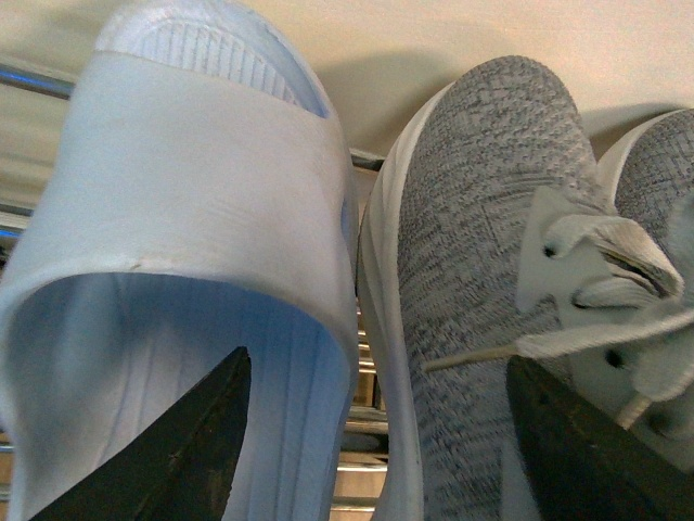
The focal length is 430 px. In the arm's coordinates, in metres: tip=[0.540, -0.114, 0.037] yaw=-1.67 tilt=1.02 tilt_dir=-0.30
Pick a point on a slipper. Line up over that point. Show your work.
Slipper: at (185, 217)
Where the gripper would land: (338, 387)
Gap right in the picture ~ -0.048 m
Gap up in the picture ~ 0.024 m
Picture right, in the arm's axes = (cos(yaw), sin(yaw)) = (cos(-1.67), sin(-1.67)) = (-0.099, -0.995)
Picture up, in the arm's axes = (-sin(yaw), cos(yaw)) = (0.995, -0.099)
Move = gap right * picture right + gap up * picture up = -0.048 * (-0.099, -0.995) + 0.024 * (0.995, -0.099) = (0.029, 0.045) m
Goal = tip + move = (0.540, -0.114) + (0.029, 0.045) = (0.569, -0.069) m
Length of the move = sqrt(0.029**2 + 0.045**2) = 0.054 m
Lined up to begin with (within 0.02 m)? 0.054 >= 0.02, so no
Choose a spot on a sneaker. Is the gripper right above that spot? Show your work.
Sneaker: at (478, 270)
Where the gripper would land: (338, 387)
Gap right in the picture ~ 0.029 m
Gap up in the picture ~ 0.028 m
Picture right, in the arm's axes = (cos(yaw), sin(yaw)) = (cos(-1.67), sin(-1.67)) = (-0.099, -0.995)
Picture up, in the arm's axes = (-sin(yaw), cos(yaw)) = (0.995, -0.099)
Move = gap right * picture right + gap up * picture up = 0.029 * (-0.099, -0.995) + 0.028 * (0.995, -0.099) = (0.025, -0.032) m
Goal = tip + move = (0.540, -0.114) + (0.025, -0.032) = (0.565, -0.146) m
Length of the move = sqrt(0.025**2 + (-0.032)**2) = 0.041 m
Lined up (within 0.02 m)? 0.041 >= 0.02, so no
